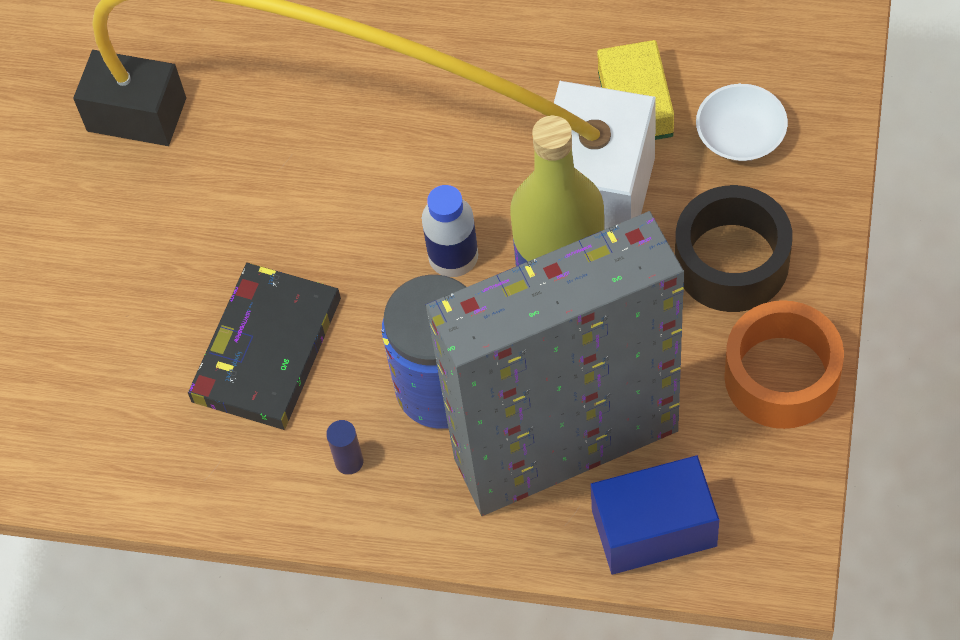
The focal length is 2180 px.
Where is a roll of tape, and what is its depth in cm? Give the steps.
Position in the image: (739, 213)
Edges: (734, 185), (734, 311)
Apparent size = 311 − 185 = 126 px
Real size ≈ 11.2 cm
Distance from the camera = focal length × real size ÷ apparent size = 2180 × 11.2 ÷ 126 = 193.8 cm
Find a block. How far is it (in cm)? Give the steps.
Position in the image: (654, 514)
Edges: (598, 529), (712, 499)
Apparent size = √((712 − 598)² + (529 − 499)²) = 118 px
Real size ≈ 9.6 cm
Distance from the camera = focal length × real size ÷ apparent size = 2180 × 9.6 ÷ 118 = 177.4 cm
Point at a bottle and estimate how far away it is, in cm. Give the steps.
Position in the image: (449, 232)
Edges: (424, 234), (474, 227)
Apparent size = √((474 − 424)² + (234 − 227)²) = 50 px
Real size ≈ 4.4 cm
Distance from the camera = focal length × real size ÷ apparent size = 2180 × 4.4 ÷ 50 = 191.8 cm
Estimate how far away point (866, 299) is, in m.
2.704
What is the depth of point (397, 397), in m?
1.884
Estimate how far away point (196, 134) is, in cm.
204.6
